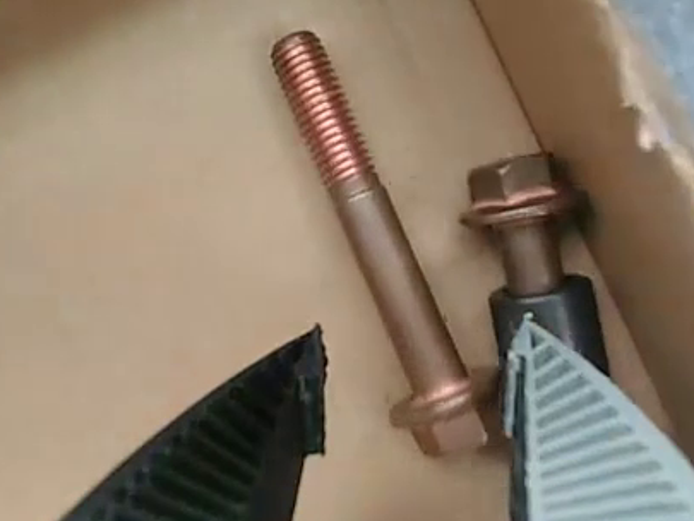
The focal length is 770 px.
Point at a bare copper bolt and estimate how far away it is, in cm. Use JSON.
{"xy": [370, 249], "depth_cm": 13.9}
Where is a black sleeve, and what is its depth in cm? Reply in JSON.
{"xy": [542, 300], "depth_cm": 13.0}
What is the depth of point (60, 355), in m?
0.148
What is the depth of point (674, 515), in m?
0.084
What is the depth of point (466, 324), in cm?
14.6
